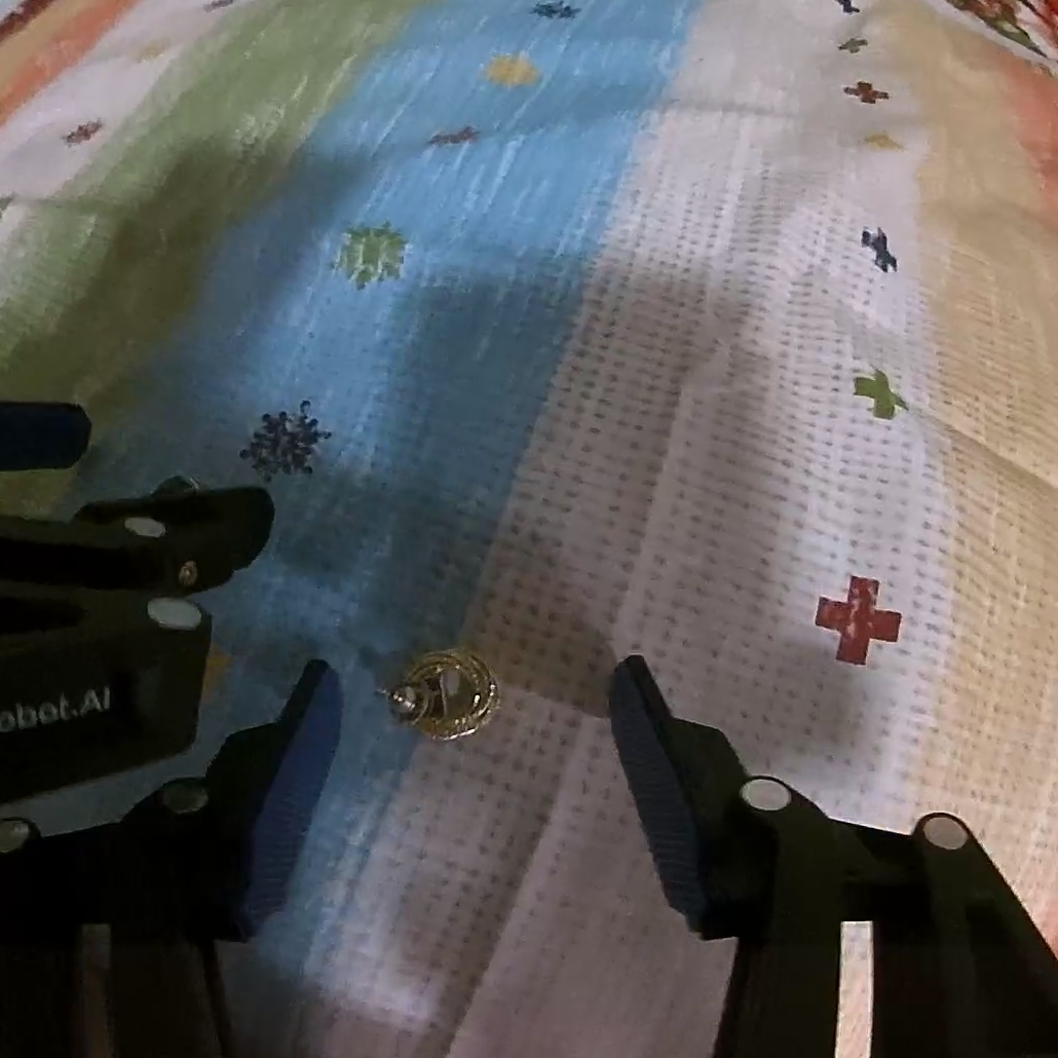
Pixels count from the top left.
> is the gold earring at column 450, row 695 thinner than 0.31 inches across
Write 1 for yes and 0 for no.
0
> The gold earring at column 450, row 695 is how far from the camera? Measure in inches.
5.0
